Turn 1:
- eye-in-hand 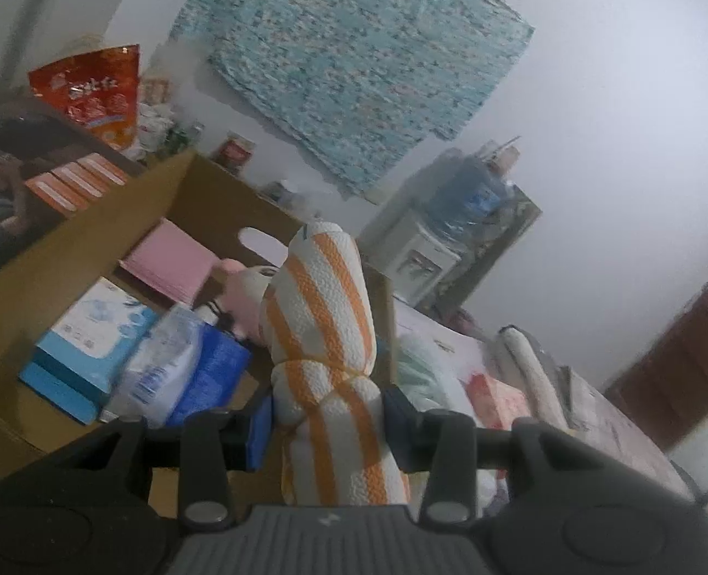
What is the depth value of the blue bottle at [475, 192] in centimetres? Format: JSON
{"value_cm": 174}
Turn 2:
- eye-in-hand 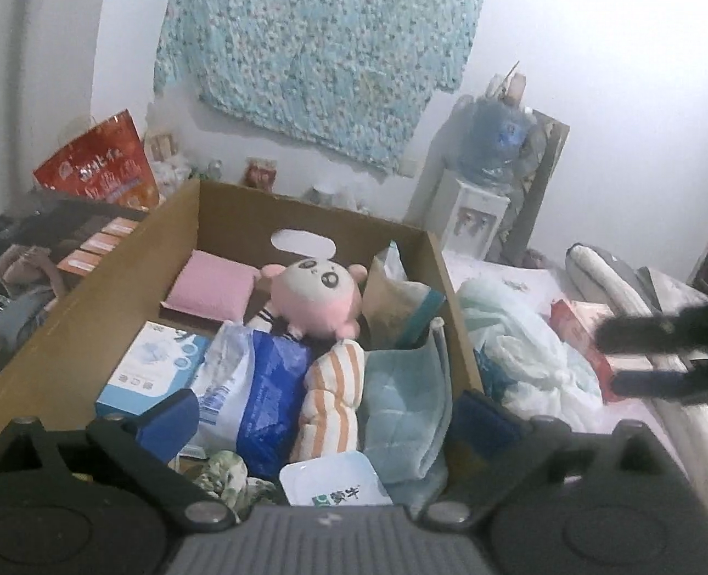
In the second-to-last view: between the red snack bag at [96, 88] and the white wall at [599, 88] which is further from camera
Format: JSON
{"value": "white wall"}
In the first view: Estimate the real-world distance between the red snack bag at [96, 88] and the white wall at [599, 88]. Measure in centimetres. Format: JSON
{"value_cm": 225}
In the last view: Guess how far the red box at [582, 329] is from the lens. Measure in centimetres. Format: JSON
{"value_cm": 54}
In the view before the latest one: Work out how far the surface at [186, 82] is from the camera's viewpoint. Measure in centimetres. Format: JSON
{"value_cm": 160}
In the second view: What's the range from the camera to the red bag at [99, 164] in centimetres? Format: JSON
{"value_cm": 120}
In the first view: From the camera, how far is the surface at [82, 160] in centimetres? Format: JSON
{"value_cm": 55}
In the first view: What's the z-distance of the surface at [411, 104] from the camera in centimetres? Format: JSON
{"value_cm": 174}
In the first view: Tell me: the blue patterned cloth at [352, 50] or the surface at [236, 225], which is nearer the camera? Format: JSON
{"value": "surface at [236, 225]"}
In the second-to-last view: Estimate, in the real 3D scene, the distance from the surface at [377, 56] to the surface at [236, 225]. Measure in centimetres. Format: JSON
{"value_cm": 150}
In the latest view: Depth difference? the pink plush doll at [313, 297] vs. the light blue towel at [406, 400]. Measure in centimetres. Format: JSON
{"value_cm": 11}
